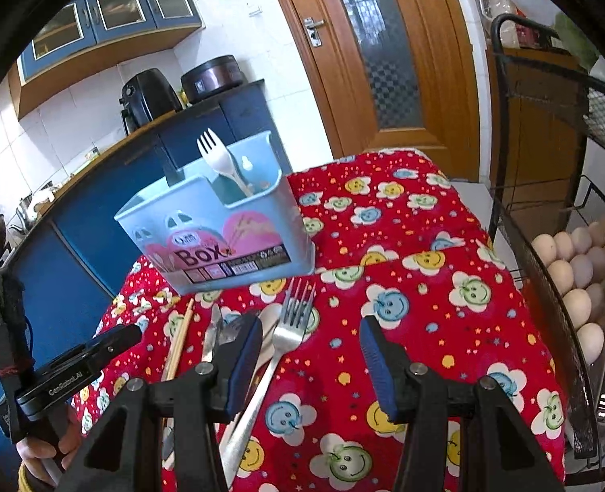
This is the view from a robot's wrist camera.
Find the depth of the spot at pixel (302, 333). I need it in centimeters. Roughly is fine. 19
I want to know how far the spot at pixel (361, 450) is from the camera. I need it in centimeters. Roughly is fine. 11
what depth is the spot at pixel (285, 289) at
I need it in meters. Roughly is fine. 0.23
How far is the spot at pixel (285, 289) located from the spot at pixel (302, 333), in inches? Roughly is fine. 2
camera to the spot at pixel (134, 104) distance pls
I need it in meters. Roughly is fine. 0.75
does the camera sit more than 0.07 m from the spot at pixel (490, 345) yes
